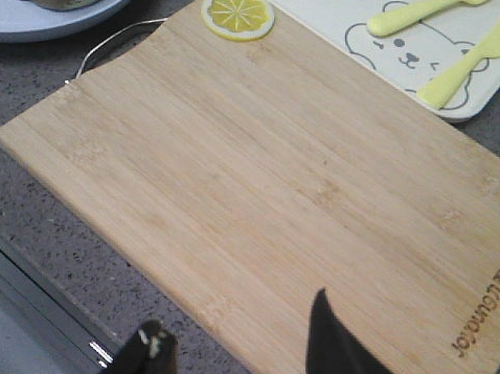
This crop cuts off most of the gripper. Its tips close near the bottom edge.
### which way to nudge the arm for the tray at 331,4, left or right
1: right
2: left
1

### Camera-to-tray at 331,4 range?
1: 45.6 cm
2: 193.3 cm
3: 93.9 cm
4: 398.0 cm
1

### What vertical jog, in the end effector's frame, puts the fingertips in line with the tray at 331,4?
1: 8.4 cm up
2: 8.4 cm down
1

